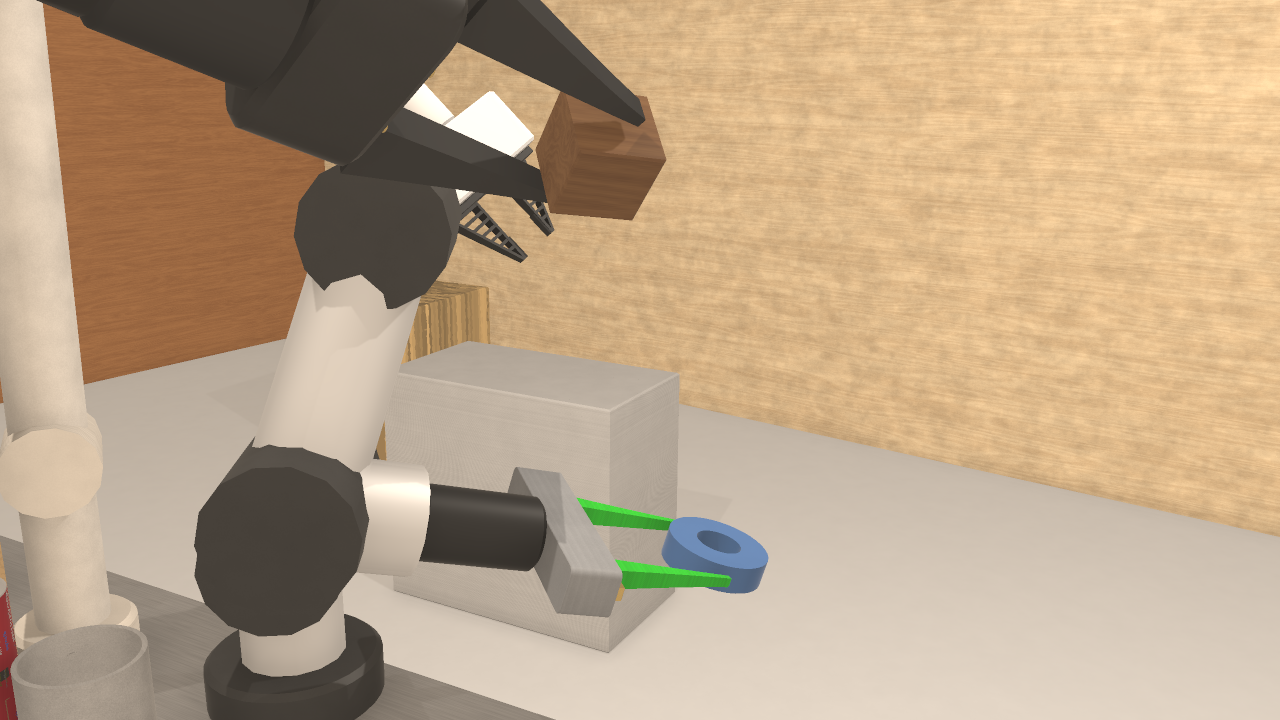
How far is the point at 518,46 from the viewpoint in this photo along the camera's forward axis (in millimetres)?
432

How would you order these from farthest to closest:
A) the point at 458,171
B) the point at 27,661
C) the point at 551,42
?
the point at 27,661 → the point at 458,171 → the point at 551,42

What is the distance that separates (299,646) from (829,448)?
10.016 feet

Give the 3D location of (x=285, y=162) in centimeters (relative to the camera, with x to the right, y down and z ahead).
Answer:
(-158.2, -88.1, 483.6)

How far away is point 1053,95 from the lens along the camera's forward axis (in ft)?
10.119

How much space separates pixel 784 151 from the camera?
361.7cm

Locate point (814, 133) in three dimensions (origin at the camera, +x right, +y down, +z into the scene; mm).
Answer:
(570, -740, 3540)

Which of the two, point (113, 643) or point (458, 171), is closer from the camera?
point (458, 171)

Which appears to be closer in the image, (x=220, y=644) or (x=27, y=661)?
(x=27, y=661)

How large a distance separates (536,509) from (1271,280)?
2.803m

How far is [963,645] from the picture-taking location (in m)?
2.399

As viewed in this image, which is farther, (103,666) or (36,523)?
(36,523)

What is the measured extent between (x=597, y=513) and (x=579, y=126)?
1.112ft

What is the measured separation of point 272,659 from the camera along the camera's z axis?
27.57 inches

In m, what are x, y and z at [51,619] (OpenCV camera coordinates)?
(-0.407, 0.180, 0.750)

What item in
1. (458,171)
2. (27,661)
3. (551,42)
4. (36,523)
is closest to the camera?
(551,42)

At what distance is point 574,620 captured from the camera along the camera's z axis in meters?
2.370

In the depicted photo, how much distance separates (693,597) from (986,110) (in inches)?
66.72

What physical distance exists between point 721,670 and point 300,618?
1727 millimetres

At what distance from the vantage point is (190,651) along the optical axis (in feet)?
2.621

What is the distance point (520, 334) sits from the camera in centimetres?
450.2

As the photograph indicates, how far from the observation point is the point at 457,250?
15.147ft

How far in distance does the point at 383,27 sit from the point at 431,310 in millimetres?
2926
